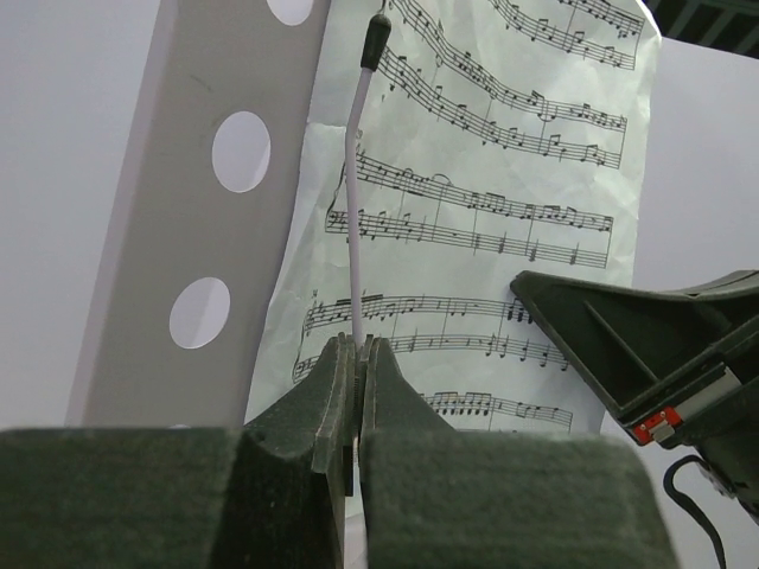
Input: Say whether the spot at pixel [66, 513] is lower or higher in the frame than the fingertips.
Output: lower
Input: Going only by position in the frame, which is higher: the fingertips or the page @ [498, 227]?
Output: the page @ [498, 227]
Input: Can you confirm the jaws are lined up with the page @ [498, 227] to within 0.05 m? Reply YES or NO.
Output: NO
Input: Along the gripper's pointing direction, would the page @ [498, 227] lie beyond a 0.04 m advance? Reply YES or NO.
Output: YES
